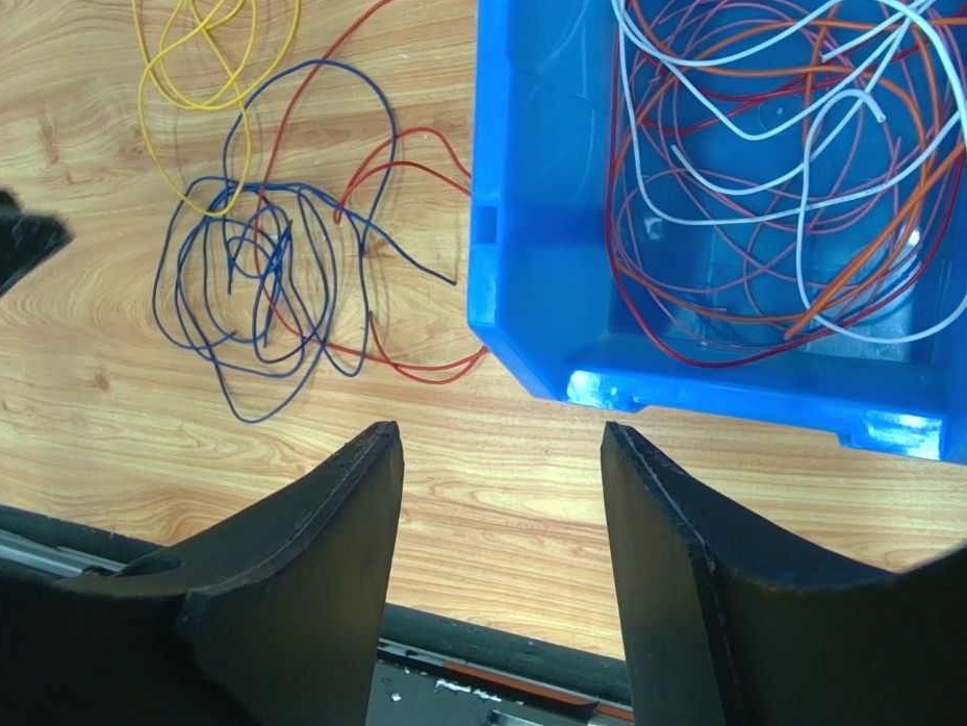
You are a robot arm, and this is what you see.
does the gripper need to shift left to line up with the blue plastic bin at (942, 399)
Answer: Nope
What advance is still needed to bring the fingertips level with the blue plastic bin at (942, 399), in m? No need to be exact. Use a full sentence.
Answer: Along the gripper's pointing direction, the blue plastic bin at (942, 399) lies ahead of the fingertips by 0.04 m.
